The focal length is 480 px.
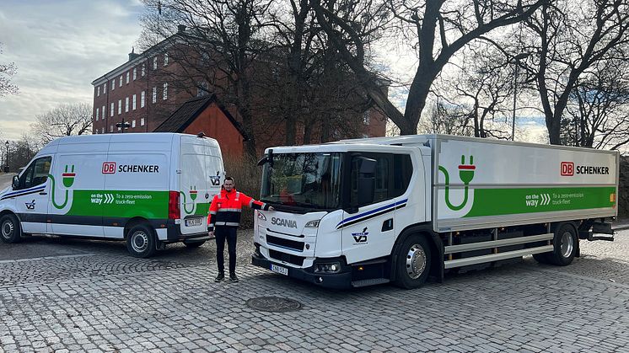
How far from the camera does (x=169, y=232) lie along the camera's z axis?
400 inches

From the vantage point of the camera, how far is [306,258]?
7297 mm

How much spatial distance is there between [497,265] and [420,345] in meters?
4.76

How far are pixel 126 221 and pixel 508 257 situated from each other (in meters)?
8.01

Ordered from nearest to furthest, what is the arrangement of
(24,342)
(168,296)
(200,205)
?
(24,342)
(168,296)
(200,205)

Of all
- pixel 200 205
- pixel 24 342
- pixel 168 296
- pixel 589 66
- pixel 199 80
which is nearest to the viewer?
pixel 24 342

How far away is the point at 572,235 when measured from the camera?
11.1m

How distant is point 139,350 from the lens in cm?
504

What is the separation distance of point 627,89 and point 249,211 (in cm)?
2100

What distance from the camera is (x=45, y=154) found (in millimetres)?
11750

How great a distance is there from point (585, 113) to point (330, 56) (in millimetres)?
23209

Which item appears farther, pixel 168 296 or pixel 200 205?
pixel 200 205

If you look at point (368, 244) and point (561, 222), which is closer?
point (368, 244)

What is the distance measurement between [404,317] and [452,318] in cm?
65

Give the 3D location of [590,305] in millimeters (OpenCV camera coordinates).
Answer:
(4288, 2003, 7520)

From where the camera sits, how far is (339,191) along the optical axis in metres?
7.19

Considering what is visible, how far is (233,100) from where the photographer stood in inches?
1033

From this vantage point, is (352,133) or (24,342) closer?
(24,342)

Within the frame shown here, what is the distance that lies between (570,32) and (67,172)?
62.3 ft

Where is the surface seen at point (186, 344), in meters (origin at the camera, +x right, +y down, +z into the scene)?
(-1.37, 1.81, 5.21)

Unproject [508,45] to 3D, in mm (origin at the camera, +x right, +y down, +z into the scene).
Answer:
(8240, -5541, 20531)

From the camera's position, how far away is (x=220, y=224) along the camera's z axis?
8344mm

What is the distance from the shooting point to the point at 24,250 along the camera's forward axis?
11.1 m
